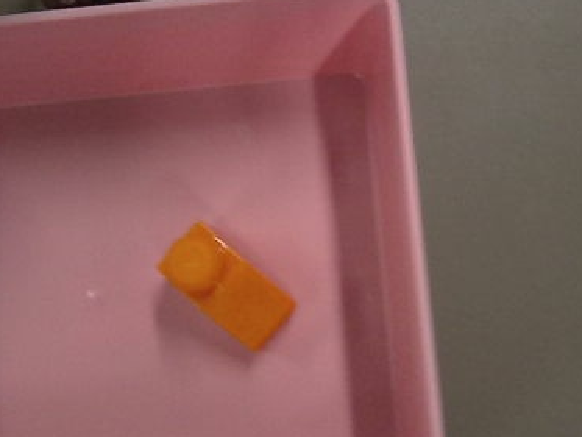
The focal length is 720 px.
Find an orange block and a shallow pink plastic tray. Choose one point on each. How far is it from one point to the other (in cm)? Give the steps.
Orange block: at (202, 266), depth ≈ 32.7 cm
Shallow pink plastic tray: at (19, 378), depth ≈ 37.5 cm
Difference in the image plane ≈ 12.2 cm
Depth difference = 37.5 − 32.7 = 4.8 cm
Straight-line distance = √(difference in the image plane² + depth difference²) = √(12.2² + 4.8²) = 13.1 cm
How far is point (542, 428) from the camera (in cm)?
36.5
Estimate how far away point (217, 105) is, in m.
0.40
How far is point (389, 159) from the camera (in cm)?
33.2
